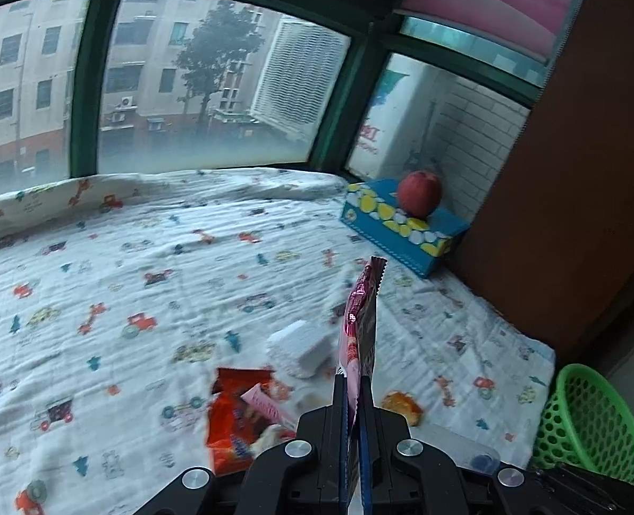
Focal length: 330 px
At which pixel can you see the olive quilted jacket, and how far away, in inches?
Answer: I can't spot any olive quilted jacket.
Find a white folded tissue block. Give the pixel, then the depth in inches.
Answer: (303,348), 13.4in
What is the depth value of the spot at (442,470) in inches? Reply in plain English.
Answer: Relative to the camera, the spot at (442,470) sits at a depth of 2.4in.
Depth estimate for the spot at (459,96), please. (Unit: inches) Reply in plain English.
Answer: The image puts the spot at (459,96) at a depth of 43.7in.
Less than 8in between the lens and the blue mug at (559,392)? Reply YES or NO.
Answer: I don't see any blue mug in this image.
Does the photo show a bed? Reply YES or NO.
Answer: YES
